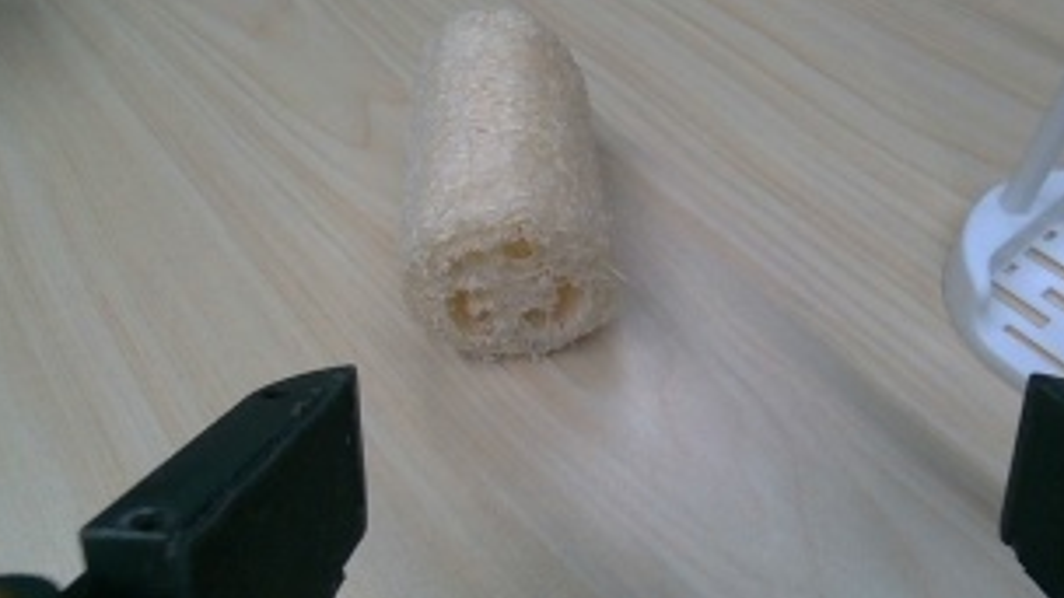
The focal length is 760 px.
Could you tell me the width of the tan loofah roll?
A. 0.9 inches
B. 1.7 inches
C. 3.0 inches
B

Where along the depth axis is the tan loofah roll, counting from the camera?
A. 45.1 inches
B. 12.4 inches
C. 6.5 inches
D. 23.7 inches
C

So how long's the tan loofah roll?
A. 23.3 inches
B. 3.5 inches
C. 12.4 inches
D. 6.6 inches
B

